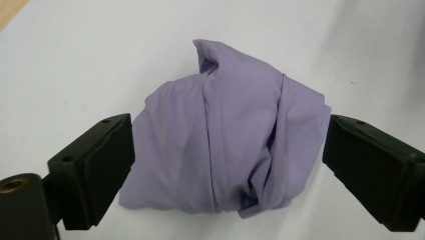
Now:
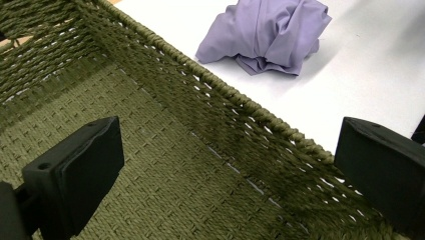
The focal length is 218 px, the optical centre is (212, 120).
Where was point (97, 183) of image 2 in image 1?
on the gripper
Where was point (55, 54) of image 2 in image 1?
out of view
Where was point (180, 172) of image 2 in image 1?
out of view
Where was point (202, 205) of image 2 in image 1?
out of view
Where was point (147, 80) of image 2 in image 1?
out of view
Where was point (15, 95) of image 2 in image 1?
out of view
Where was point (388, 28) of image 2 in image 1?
[390, 57]
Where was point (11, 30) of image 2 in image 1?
out of view
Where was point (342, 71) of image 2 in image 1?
hidden
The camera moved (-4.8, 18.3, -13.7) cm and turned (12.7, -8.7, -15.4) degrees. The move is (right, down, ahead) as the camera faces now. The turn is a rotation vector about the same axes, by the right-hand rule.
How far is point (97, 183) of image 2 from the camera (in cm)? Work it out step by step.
In image 1: it moves with the camera, so can't triangulate
Estimated depth ≈ 7.3 cm
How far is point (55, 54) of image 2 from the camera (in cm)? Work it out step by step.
In image 1: out of view, so can't triangulate
Estimated depth ≈ 29.4 cm
